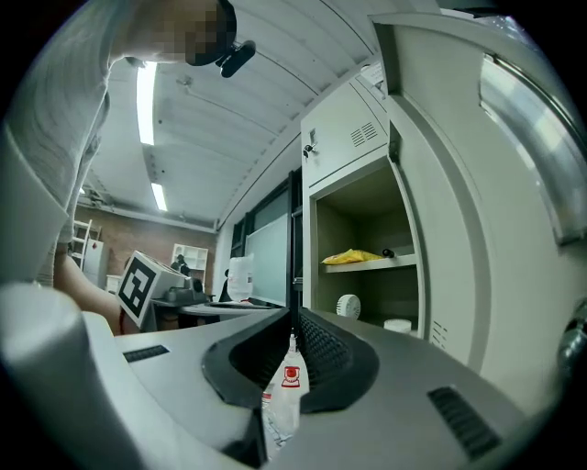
Distance of the point at column 415, row 198 from camera < 0.1 meters? -> no
How far is the point at column 268, row 228 to the point at column 223, row 149? -> 1.45 meters
Estimate the distance between the camera and the point at column 283, row 264. -> 1.82 meters
Which is closer: the point at column 282, row 223, the point at column 194, row 235? -> the point at column 282, row 223
Depth of the point at column 268, row 228 from the viewer? -> 2.35 meters
Can you tell how far the point at column 223, row 149 is from the camera? -> 1.75 meters
how far away is the point at column 239, row 282 from the camera in this shot -> 1.31 meters
